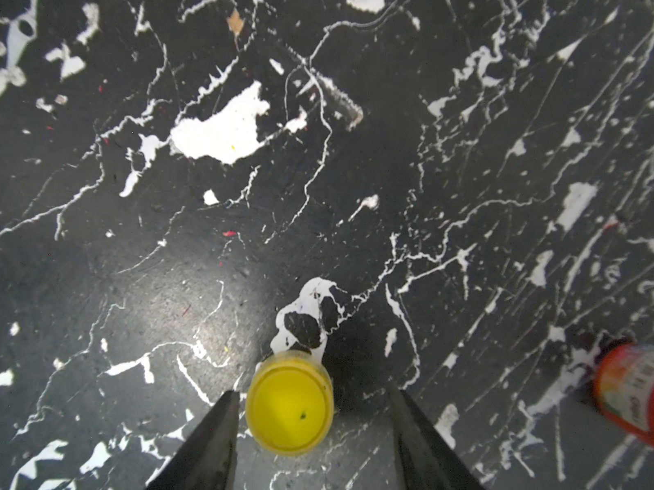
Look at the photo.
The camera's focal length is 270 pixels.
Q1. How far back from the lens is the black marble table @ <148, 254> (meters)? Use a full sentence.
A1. The camera sees the black marble table @ <148, 254> at a depth of 0.107 m.

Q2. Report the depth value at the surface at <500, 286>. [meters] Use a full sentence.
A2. From the viewpoint of this photo, the surface at <500, 286> is 0.113 m away.

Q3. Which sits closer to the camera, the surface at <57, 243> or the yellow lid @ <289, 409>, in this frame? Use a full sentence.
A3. Between the surface at <57, 243> and the yellow lid @ <289, 409>, the lens is nearest to the yellow lid @ <289, 409>.

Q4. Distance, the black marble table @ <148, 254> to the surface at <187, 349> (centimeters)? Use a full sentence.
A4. The vector from the black marble table @ <148, 254> to the surface at <187, 349> has a length of 3.9 cm.

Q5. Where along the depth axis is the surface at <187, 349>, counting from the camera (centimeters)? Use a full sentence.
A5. Relative to the camera, the surface at <187, 349> sits at a depth of 10.8 cm.

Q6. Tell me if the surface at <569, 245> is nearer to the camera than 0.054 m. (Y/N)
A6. N

